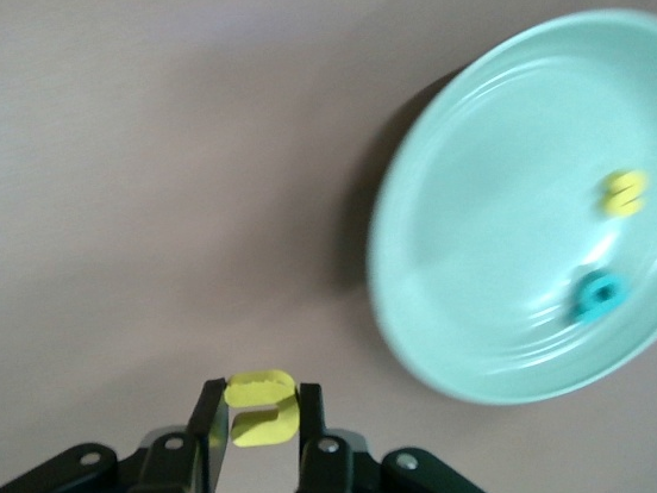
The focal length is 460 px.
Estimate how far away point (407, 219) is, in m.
0.227
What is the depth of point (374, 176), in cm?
22.4
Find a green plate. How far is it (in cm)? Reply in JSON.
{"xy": [485, 275], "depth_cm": 25.0}
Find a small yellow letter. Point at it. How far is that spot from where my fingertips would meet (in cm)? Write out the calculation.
Where the fingertips would meet: at (265, 410), depth ≈ 16.4 cm
Small yellow letter: at (626, 192), depth ≈ 24.3 cm
Forward = object depth - fingertip depth = 24.3 - 16.4 = 7.9 cm
Right of the fingertips ≈ 18.7 cm
Down from the fingertips ≈ -8.6 cm
Total distance = √(forward² + right² + down²) = √(7.9² + 18.7² + (-8.6)²) = 22.0 cm
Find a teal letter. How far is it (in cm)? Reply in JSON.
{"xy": [599, 295], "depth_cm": 26.6}
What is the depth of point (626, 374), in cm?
29.9
